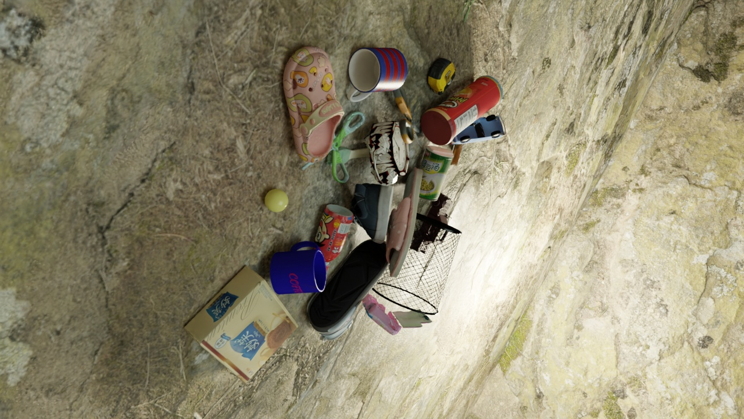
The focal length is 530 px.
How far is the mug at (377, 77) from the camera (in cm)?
94.7
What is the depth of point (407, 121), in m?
1.09
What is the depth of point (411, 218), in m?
1.17
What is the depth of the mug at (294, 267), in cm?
101.0
